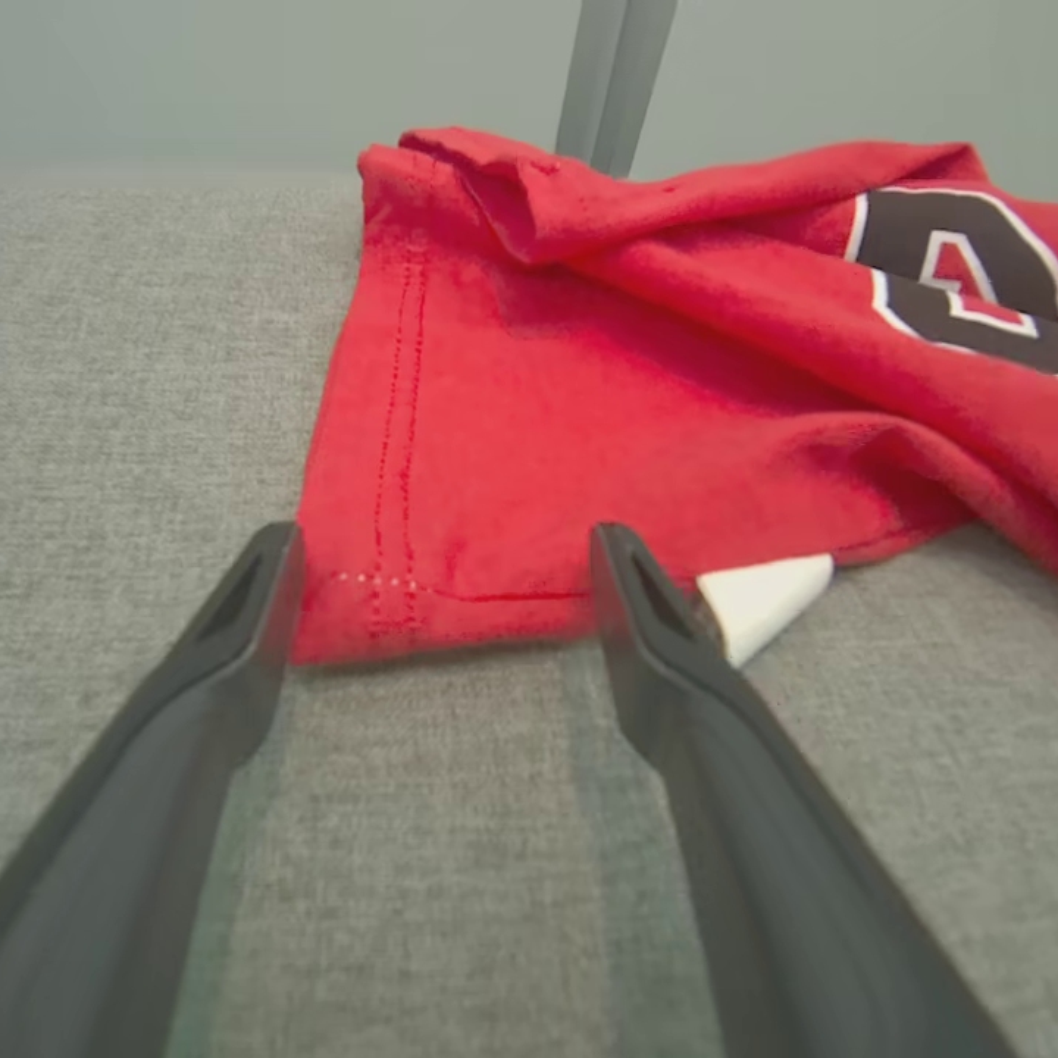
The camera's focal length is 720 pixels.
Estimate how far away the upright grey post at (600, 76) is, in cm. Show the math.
Real span ≈ 6.2 cm
Opposite edges: (568, 67), (651, 90)
Apparent span = √((651 - 568)² + (90 - 67)²) = 86 px
Depth = focal length × real span / apparent span = 720 × 6.2 / 86 = 51.9 cm
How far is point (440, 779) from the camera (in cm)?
9.6
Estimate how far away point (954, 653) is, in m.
0.115
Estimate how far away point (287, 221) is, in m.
0.198
